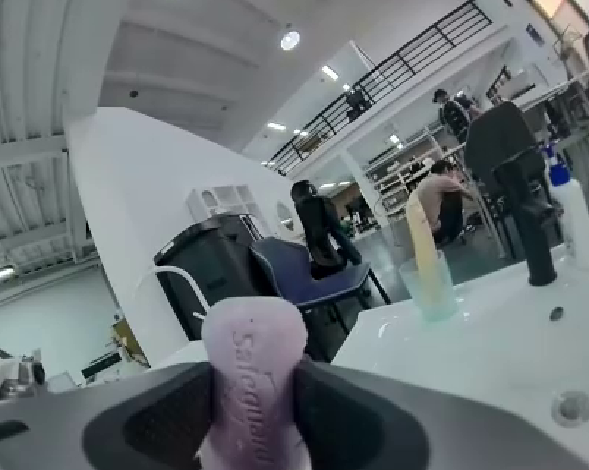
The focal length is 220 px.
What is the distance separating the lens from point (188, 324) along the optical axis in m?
1.115

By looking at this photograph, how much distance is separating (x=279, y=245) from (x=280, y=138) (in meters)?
5.420

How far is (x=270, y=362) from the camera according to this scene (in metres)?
0.094

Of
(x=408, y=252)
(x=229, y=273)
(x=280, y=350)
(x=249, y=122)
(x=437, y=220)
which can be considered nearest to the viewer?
(x=280, y=350)

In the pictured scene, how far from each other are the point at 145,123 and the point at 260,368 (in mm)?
3550

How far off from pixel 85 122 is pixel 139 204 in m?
1.046

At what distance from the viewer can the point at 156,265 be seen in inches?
43.88

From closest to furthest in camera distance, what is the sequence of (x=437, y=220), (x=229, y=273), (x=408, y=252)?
(x=229, y=273), (x=437, y=220), (x=408, y=252)

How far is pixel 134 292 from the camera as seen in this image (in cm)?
104.0

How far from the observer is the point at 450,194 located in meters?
1.829

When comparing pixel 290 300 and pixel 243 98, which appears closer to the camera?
pixel 290 300

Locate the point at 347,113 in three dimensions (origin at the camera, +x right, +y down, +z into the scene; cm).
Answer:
(133.8, -289.0, 501.7)

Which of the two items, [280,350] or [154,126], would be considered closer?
[280,350]

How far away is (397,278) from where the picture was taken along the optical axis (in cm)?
185.9

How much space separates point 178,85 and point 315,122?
11.183ft

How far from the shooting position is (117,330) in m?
1.406

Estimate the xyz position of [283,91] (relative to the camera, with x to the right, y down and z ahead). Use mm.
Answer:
(-163, -3515, 4958)

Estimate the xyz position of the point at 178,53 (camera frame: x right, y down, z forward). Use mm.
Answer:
(-2138, -3727, 3361)

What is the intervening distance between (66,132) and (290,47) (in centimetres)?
496.4

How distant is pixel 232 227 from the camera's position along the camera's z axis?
1122 mm

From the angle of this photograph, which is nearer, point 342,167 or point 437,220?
point 437,220

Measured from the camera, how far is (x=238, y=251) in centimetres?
107.2

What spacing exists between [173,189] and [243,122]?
403.9cm
